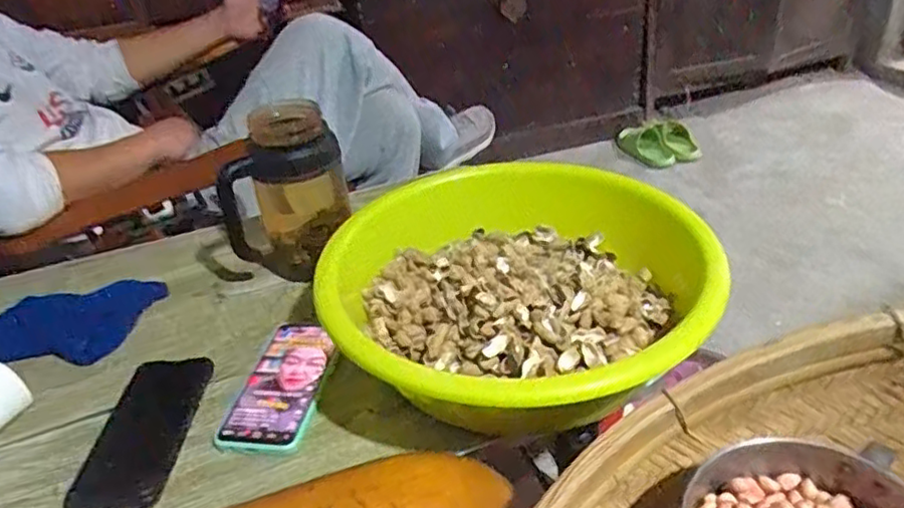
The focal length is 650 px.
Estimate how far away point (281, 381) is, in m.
0.60
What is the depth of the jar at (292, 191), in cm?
73.8
